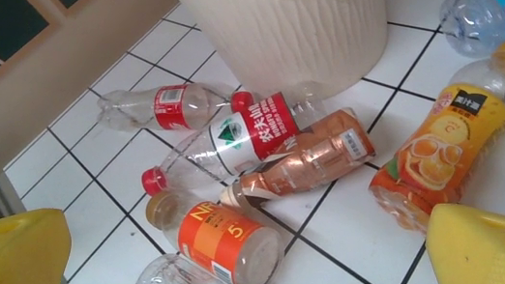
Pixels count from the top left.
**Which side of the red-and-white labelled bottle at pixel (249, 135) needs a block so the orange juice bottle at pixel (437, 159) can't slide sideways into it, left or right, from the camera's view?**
right

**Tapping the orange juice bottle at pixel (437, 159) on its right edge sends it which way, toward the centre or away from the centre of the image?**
toward the centre

